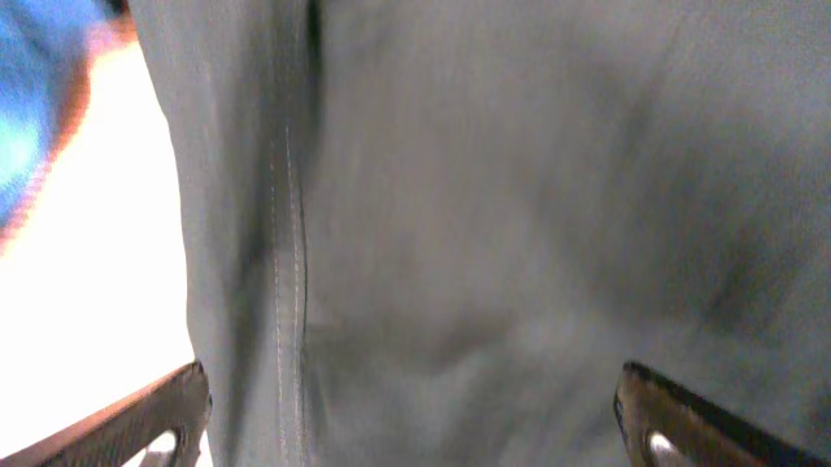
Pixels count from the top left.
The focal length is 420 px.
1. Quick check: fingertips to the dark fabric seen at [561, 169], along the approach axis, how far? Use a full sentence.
Along the tool axis, the dark fabric seen at [561, 169] sits beyond the tool tip by 62 mm.
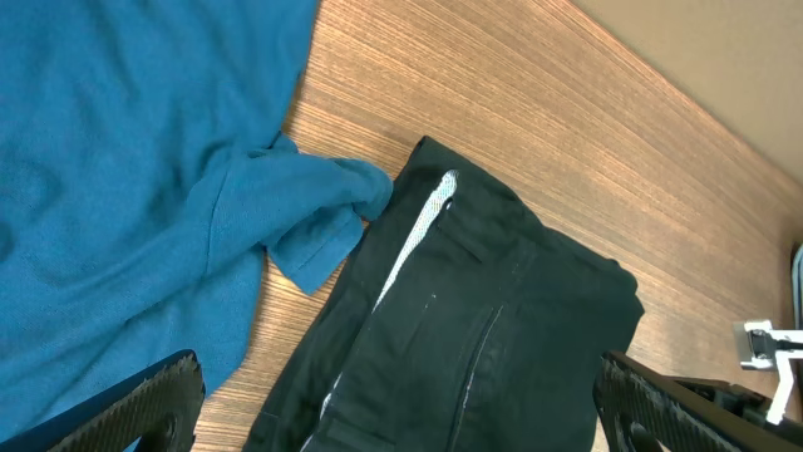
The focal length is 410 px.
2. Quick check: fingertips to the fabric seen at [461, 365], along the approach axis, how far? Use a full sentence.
Along the tool axis, the fabric seen at [461, 365] sits beyond the tool tip by 179 mm.
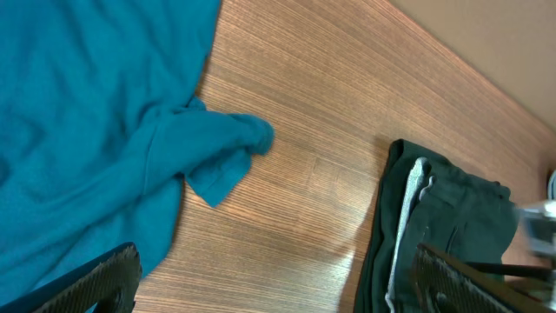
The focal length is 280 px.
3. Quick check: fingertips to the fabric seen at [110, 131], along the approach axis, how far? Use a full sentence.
Along the tool axis, the fabric seen at [110, 131] sits beyond the tool tip by 159 mm.
